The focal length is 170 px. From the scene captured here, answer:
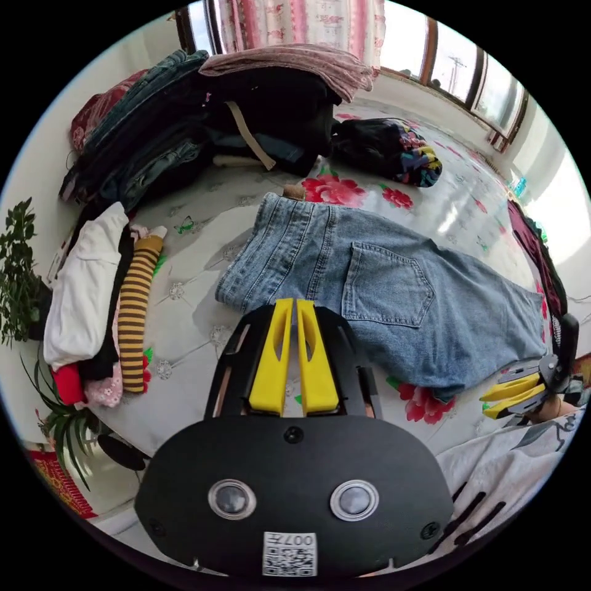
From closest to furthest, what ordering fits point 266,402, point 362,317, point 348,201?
point 266,402 → point 362,317 → point 348,201

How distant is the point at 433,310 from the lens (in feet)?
0.716

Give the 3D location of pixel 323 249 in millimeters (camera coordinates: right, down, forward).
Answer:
(38, -78, 250)

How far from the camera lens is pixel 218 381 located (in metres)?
0.068

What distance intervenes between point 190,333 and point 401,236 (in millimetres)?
393

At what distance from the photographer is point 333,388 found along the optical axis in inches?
2.63

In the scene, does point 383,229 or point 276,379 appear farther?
point 383,229

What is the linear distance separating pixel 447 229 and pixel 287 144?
42.8 cm

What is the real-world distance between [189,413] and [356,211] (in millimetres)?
409

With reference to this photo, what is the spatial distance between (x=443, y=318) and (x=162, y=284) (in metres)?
0.483

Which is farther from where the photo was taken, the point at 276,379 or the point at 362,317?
the point at 362,317

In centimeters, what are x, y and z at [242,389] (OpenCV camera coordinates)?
(-2.3, 3.7, 6.4)

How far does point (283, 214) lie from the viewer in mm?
257

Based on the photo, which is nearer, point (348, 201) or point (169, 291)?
point (169, 291)

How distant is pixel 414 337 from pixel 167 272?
422 mm

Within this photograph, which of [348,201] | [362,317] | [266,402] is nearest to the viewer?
[266,402]

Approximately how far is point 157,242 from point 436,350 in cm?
51.4

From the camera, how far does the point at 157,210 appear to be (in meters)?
0.337

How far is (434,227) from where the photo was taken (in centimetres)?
31.1

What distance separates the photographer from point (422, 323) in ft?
0.685

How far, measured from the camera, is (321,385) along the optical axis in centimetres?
6.8

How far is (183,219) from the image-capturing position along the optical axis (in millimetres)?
317

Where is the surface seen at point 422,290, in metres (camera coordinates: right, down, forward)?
(0.195, -0.017, 0.232)
